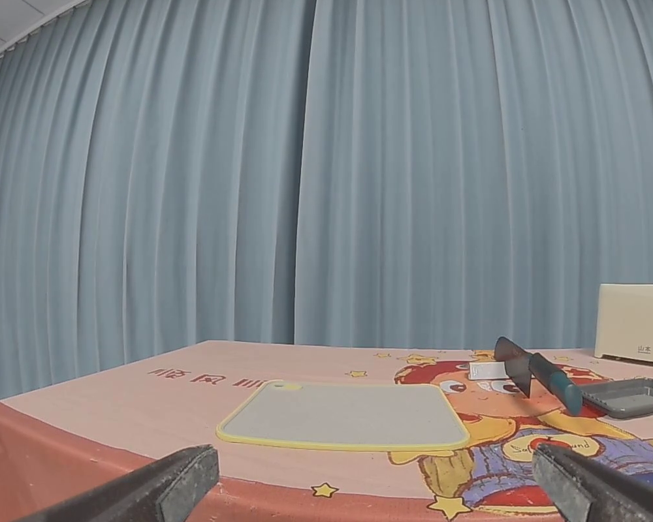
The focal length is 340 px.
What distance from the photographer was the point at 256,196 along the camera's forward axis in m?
1.381

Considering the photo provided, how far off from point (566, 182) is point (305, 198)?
1.035 metres

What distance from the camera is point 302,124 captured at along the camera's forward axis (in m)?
1.385

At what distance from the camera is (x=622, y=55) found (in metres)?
1.084

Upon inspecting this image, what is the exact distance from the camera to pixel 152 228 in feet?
4.986

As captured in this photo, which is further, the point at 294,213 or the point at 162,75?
the point at 162,75

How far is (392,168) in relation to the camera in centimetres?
129.7

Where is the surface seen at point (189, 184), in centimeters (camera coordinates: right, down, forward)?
(-61.8, -34.4, 147.8)

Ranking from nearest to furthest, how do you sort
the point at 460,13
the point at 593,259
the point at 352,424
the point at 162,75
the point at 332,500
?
the point at 332,500
the point at 352,424
the point at 593,259
the point at 460,13
the point at 162,75

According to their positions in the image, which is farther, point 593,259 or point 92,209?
point 92,209

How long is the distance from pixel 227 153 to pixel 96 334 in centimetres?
111.0

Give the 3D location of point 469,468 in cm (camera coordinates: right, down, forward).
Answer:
(11.6, 17.1, 23.5)

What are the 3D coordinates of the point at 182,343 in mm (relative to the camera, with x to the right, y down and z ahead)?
(-646, 359, 1440)

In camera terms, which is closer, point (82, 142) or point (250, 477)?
point (250, 477)

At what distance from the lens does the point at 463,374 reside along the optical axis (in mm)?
522

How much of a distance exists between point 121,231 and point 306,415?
62.16 inches

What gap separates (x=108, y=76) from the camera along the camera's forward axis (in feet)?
5.514

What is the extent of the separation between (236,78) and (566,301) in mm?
1706

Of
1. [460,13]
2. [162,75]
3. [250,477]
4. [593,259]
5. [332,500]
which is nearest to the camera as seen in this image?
[332,500]

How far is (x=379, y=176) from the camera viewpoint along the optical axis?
1.327 meters

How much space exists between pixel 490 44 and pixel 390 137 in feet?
2.122

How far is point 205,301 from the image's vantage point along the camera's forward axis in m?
1.421

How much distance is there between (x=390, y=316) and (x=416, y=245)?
0.943 feet
